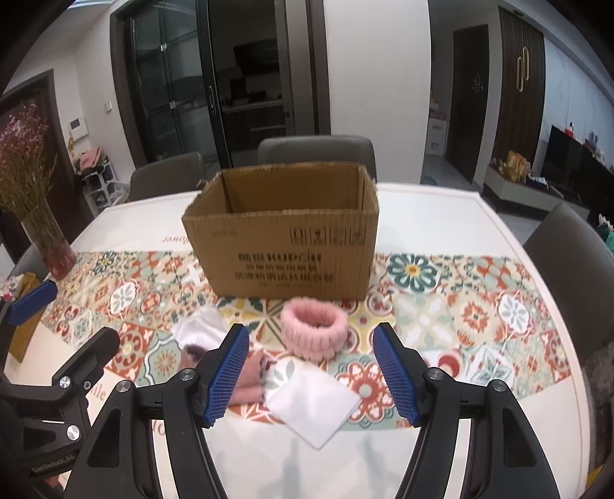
How much farther the surface at (348, 83) is than the surface at (500, 280) from the camera: 680 mm.
In camera coordinates, the surface at (364, 436) has a depth of 202 mm.
Given the surface at (431, 197) and the surface at (387, 299), the farther one from the lens is the surface at (431, 197).
The distance from the camera to the surface at (279, 413) comes out to 226 mm.
In camera coordinates, the surface at (375, 378) has a depth of 251 mm.
The surface at (387, 299) lies at a distance from the surface at (364, 436) of about 197 mm.
